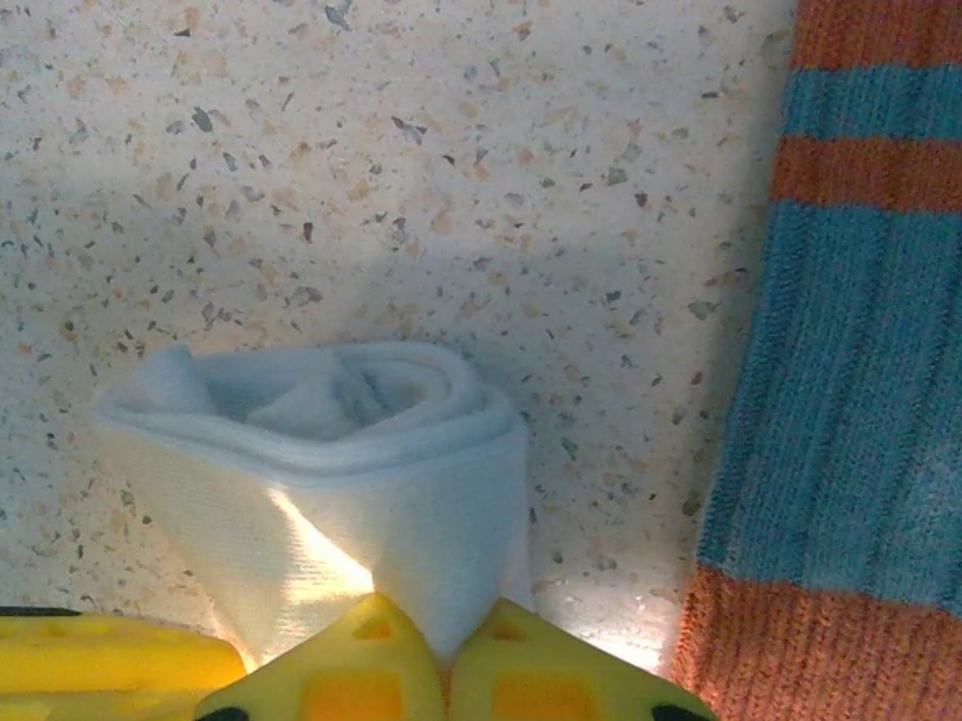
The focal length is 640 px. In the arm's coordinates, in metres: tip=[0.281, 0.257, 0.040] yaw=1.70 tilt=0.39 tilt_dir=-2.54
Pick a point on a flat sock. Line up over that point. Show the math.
Flat sock: at (864, 410)
Spot straight below the gripper: (478, 563)
Offset right in the picture ~ 0.060 m
Offset up in the picture ~ 0.033 m
Picture right, in the arm's axes = (cos(yaw), sin(yaw)) = (cos(1.70), sin(1.70)) = (-0.129, 0.992)
Picture up, in the arm's axes = (-sin(yaw), cos(yaw)) = (-0.992, -0.129)
Move = offset right * picture right + offset up * picture up = 0.060 * (-0.129, 0.992) + 0.033 * (-0.992, -0.129) = (-0.040, 0.055) m
New position = tip + move = (0.281, 0.257) + (-0.040, 0.055) = (0.241, 0.312) m
Distance to move = sqrt((-0.040)**2 + 0.055**2) = 0.068 m
Lined up before the move (within 0.02 m)? 0.068 >= 0.02, so no
